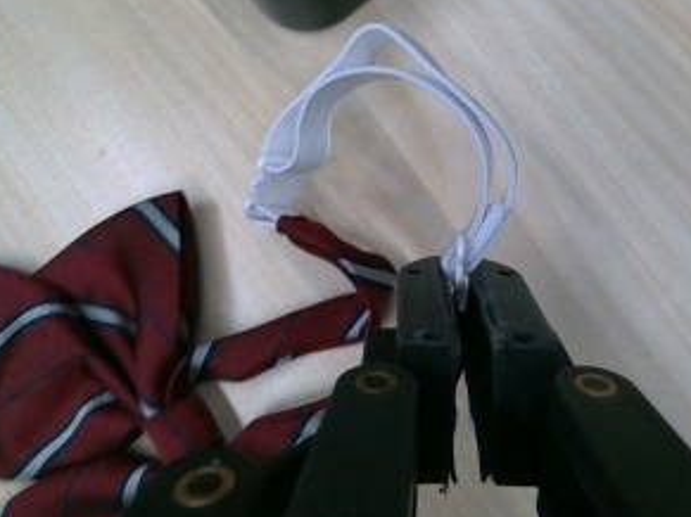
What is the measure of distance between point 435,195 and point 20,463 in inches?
5.69

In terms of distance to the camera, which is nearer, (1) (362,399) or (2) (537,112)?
(1) (362,399)

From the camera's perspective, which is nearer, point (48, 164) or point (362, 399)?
point (362, 399)

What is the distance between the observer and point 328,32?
0.526 feet

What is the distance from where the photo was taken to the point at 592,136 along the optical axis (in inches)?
5.70

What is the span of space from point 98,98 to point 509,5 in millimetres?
131

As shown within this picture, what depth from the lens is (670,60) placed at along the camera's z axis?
14.2 cm

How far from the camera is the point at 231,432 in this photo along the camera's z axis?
15.9 cm

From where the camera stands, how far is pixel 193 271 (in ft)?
0.52

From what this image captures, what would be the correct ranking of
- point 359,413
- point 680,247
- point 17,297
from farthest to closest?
point 17,297
point 680,247
point 359,413

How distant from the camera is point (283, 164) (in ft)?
0.50

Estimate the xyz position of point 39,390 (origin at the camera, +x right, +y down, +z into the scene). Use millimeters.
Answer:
(-87, 38, 157)

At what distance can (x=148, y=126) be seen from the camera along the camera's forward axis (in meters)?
0.17

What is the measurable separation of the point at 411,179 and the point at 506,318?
82 millimetres

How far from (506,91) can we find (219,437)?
133 millimetres

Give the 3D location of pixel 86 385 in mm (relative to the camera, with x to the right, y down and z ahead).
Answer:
(-75, 37, 159)

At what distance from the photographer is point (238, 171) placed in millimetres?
163

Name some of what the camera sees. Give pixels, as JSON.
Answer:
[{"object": "white elastic", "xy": [312, 129]}, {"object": "striped bow tie", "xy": [53, 342]}]
